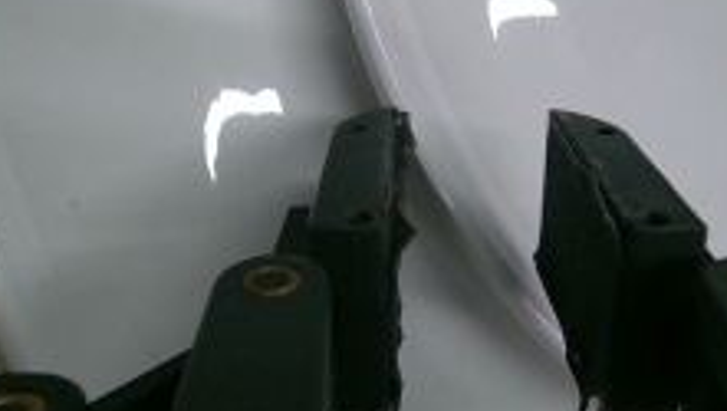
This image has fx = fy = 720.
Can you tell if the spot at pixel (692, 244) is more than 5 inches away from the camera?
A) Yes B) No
B) No
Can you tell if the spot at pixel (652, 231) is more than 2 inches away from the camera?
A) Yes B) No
A) Yes
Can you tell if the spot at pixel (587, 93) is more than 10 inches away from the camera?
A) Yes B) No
B) No
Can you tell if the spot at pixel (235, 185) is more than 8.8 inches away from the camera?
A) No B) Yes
A) No
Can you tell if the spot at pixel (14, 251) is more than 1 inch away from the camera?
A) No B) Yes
B) Yes
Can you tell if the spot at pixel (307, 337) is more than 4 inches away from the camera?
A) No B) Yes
A) No
